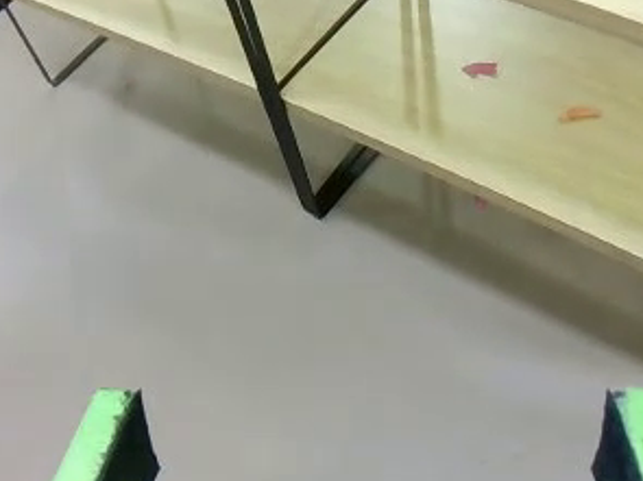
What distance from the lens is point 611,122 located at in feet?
1.724

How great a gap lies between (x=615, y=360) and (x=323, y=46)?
0.346 meters

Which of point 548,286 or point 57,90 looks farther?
point 57,90

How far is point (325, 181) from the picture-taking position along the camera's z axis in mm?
744

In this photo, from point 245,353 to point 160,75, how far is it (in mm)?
379

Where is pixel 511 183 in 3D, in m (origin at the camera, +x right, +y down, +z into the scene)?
(0.127, -0.038, 0.515)

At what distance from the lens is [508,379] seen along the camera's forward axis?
0.608 meters

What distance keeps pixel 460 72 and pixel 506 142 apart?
79mm

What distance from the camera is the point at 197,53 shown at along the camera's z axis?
64.8cm

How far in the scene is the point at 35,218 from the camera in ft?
2.622

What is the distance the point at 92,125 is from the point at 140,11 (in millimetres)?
202

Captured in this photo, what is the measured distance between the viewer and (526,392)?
0.597 metres

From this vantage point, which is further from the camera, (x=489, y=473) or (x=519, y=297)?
(x=519, y=297)

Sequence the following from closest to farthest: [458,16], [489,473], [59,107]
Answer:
[489,473] < [458,16] < [59,107]

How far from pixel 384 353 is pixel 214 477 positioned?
0.564 feet

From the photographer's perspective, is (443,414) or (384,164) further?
(384,164)

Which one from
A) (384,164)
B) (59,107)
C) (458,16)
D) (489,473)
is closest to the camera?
(489,473)

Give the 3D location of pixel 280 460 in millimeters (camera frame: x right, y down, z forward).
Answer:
(-33, 175, 608)

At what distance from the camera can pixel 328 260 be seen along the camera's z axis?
0.702 m

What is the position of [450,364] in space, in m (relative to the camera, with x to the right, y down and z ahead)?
(0.103, 0.101, 0.625)

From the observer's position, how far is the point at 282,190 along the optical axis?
75.6 cm

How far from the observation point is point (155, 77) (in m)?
0.884

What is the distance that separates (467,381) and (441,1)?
31.3 centimetres
